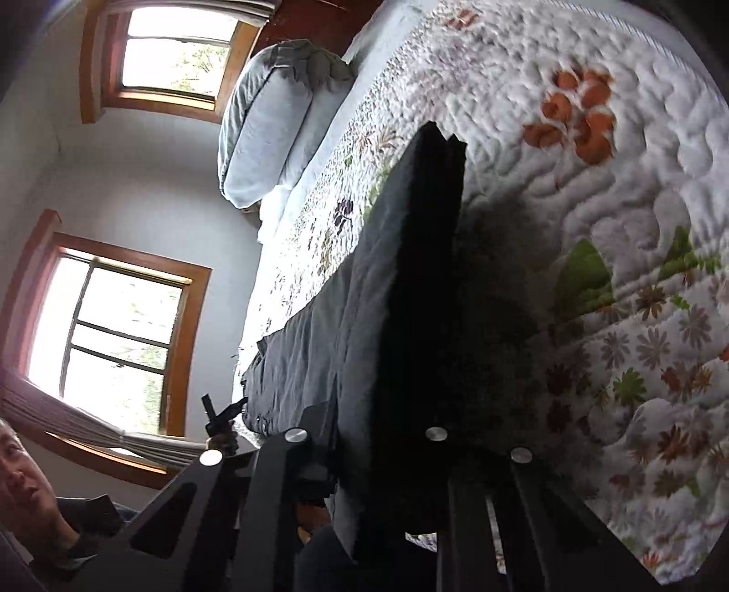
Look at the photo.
Question: How far from the camera would you say the pants at (401, 291) is?
Answer: 4.5 inches

Question: Please report the distance between the lens and the spot at pixel (488, 294).
Answer: 5.6 inches

Question: Tell me: the spot at pixel (452, 215) or the spot at pixel (244, 484), which is nearer the camera?
Answer: The spot at pixel (244, 484)

Question: Tell me how far it is between the spot at pixel (507, 380) and the spot at pixel (488, 294).
Answer: 1.9 inches

Question: What is the depth separation between the spot at pixel (231, 483) and the spot at pixel (507, 380), the farther of the two?
Answer: 2.2 inches

